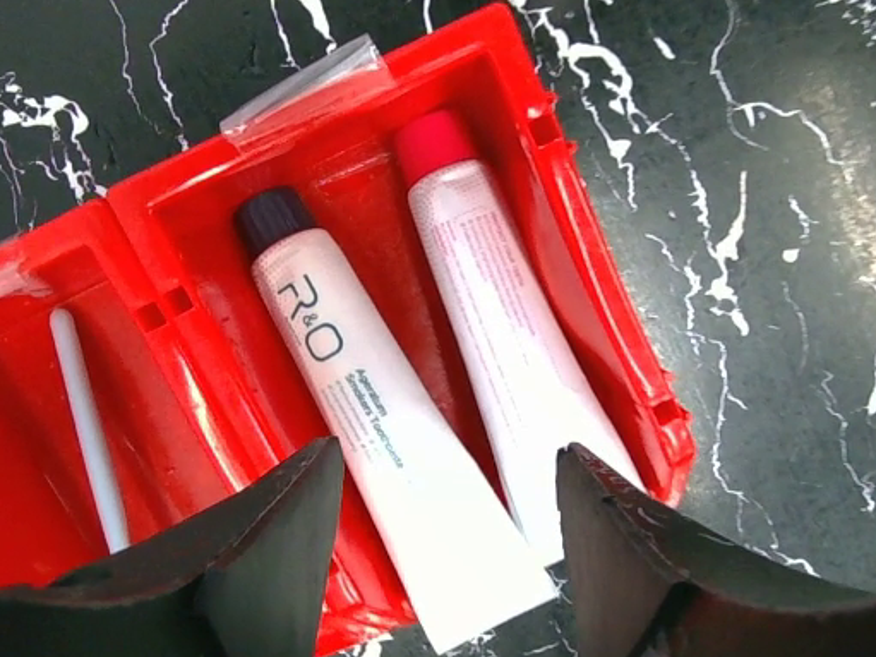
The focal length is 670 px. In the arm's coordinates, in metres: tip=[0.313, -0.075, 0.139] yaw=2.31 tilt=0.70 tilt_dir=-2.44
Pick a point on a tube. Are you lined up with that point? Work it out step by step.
Tube: at (470, 570)
Where the gripper would land if lowered vertically: (439, 369)
Error right in the picture ~ 0.011 m
Error up in the picture ~ -0.062 m
Picture right, in the arm's axes = (cos(yaw), sin(yaw)) = (cos(2.31), sin(2.31)) = (-0.674, 0.739)
Picture up, in the arm's axes = (-sin(yaw), cos(yaw)) = (-0.739, -0.674)
Move = error right * picture right + error up * picture up = 0.011 * (-0.674, 0.739) + (-0.062) * (-0.739, -0.674) = (0.038, 0.050) m
Target = tip + move = (0.313, -0.075) + (0.038, 0.050) = (0.351, -0.025) m
Length of the move = sqrt(0.038**2 + 0.050**2) = 0.063 m
Lined up (within 0.02 m)? 0.063 >= 0.02, so no
